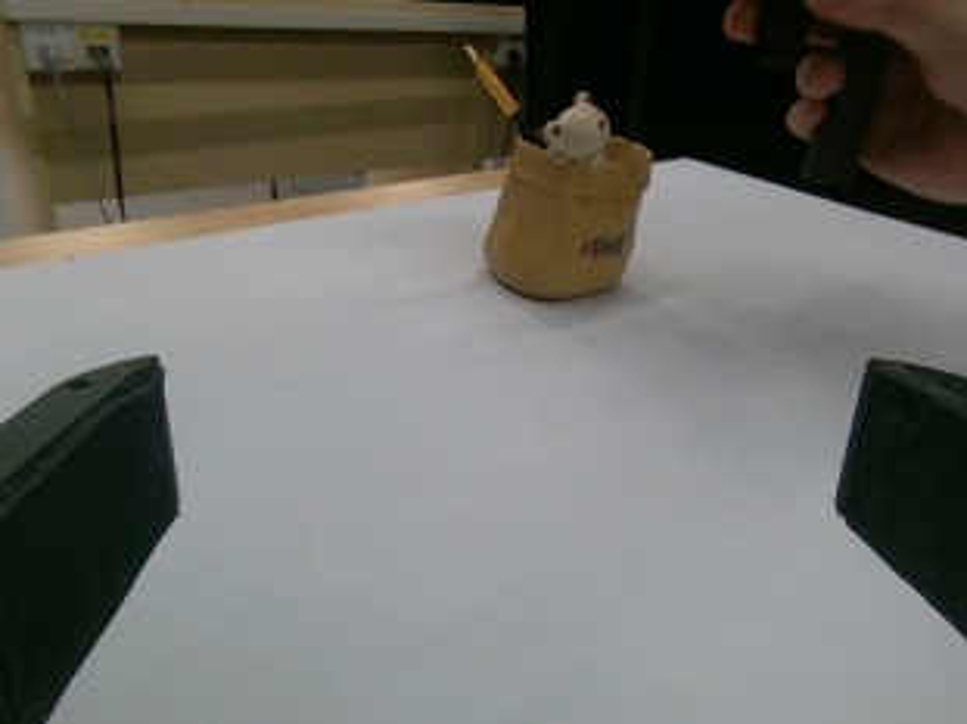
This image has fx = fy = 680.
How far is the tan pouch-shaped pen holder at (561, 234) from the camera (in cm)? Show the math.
Actual size ≈ 7.2 cm
Edges: (545, 297), (579, 161)
Apparent size = √((579 − 545)² + (297 − 161)²) = 140 px
Distance = focal length × actual size / apparent size = 680 × 7.2 / 140 = 35.0 cm
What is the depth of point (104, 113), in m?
1.400
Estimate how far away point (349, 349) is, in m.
0.312
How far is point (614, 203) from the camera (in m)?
0.352
